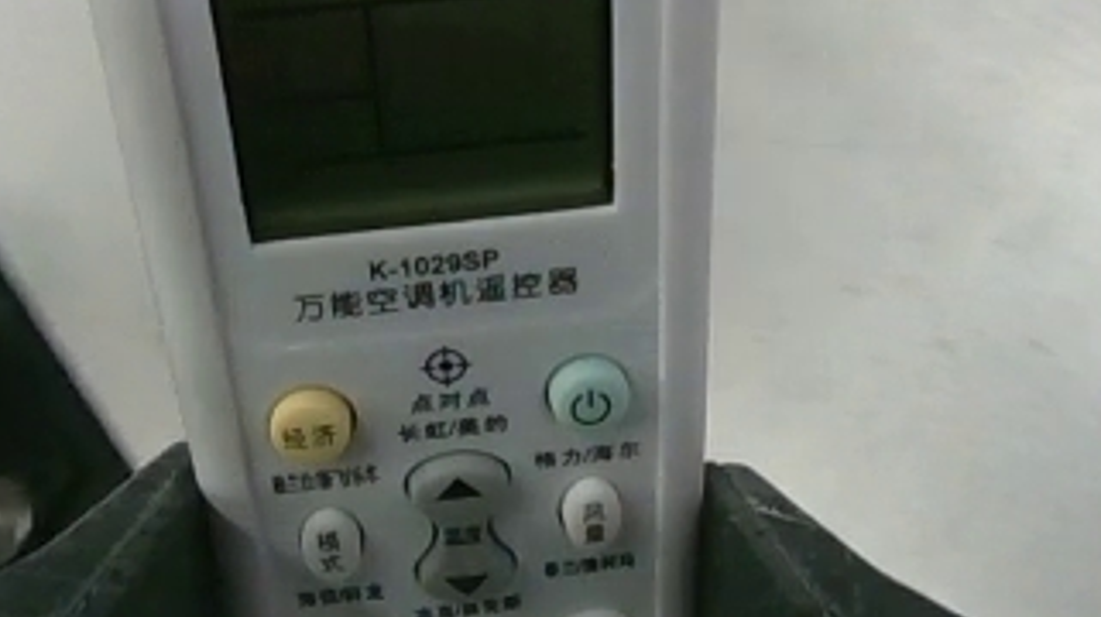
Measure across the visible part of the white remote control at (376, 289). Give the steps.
Actual span ≈ 4.7 cm
Opposite edges: (159, 289), (704, 289)
Span in the image = 704 - 159 = 545 px
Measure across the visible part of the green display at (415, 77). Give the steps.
Actual span ≈ 3.0 cm
Opposite edges: (229, 96), (607, 58)
Span in the image = √((607 - 229)² + (96 - 58)²) = 380 px
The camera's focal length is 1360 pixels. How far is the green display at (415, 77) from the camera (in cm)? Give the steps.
Depth = focal length × actual span / span in the image = 1360 × 3.0 / 380 = 10.7 cm
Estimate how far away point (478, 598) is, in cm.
13.2
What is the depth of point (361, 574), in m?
0.129
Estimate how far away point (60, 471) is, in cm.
44.6
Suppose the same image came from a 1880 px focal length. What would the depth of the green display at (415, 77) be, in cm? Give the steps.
Depth = focal length × actual span / span in the image = 1880 × 3.0 / 380 = 14.8 cm
